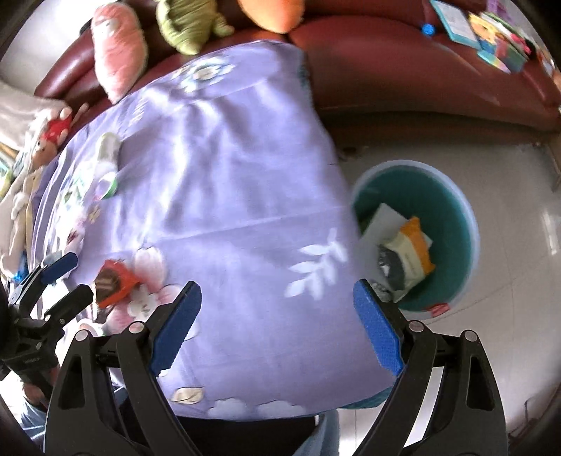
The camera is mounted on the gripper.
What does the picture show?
A surface covered with a purple flowered cloth stands beside a teal bin, with a dark red sofa behind and black gripper parts in the foreground.

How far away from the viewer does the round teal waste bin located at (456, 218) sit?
Approximately 26.3 centimeters.

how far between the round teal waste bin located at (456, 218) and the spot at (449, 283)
The distance is about 10.6 centimeters.

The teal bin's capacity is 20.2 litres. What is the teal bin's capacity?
20.2 litres

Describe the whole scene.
A purple cloth with pale flowers covers a large surface in the middle, with a few small items along its left side. To its right, a round teal bin holding some packaging sits on a pale tiled floor. Behind them is a dark red sofa with plush toys on it, and black grippers with blue tips reach in from the left and bottom.

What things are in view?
Purple flowered cloth, teal bin, orange-and-cream packet, dark red sofa, plush toys, black grippers

